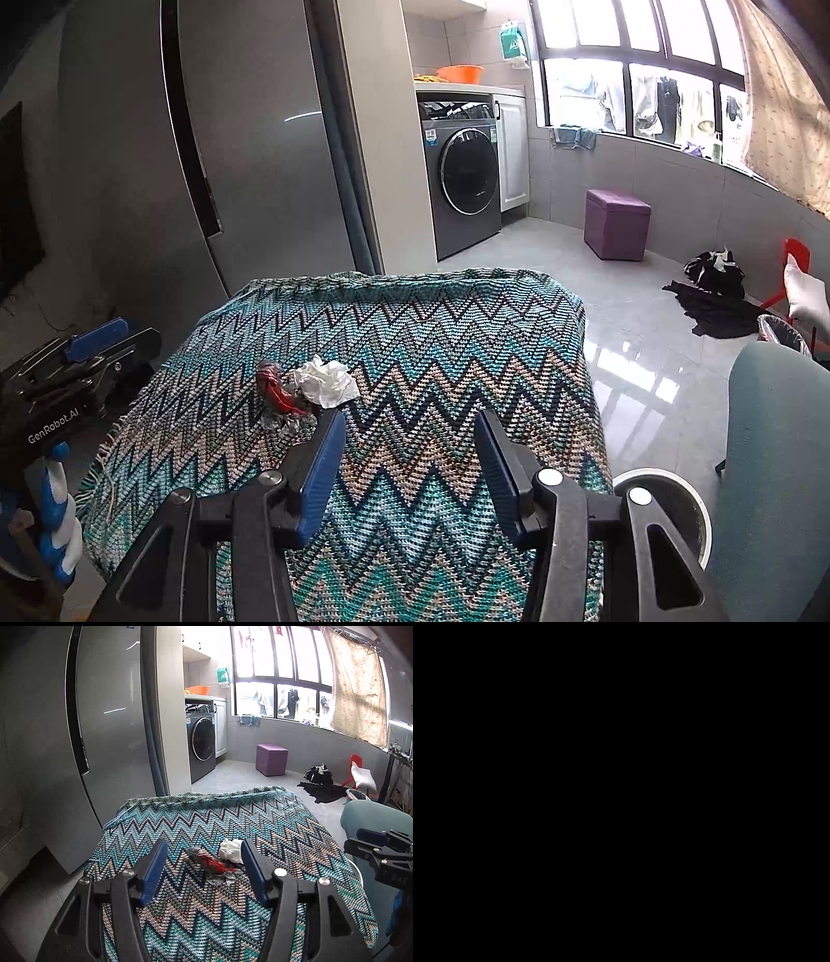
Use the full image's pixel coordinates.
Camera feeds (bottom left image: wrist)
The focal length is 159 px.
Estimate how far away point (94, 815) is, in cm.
78.3
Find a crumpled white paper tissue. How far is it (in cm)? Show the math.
Pixel: (230, 850)
Endpoints: (230, 861), (231, 840)
Size in the image = sqrt((231 - 230)**2 + (861 - 840)**2) = 21 px
Actual size ~ 4.1 cm
Depth = focal length * actual size / size in the image = 159 * 4.1 / 21 = 31.0 cm
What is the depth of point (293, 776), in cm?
179.6
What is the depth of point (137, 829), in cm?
38.6
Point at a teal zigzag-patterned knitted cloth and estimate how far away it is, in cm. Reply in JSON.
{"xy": [232, 910], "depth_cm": 20.8}
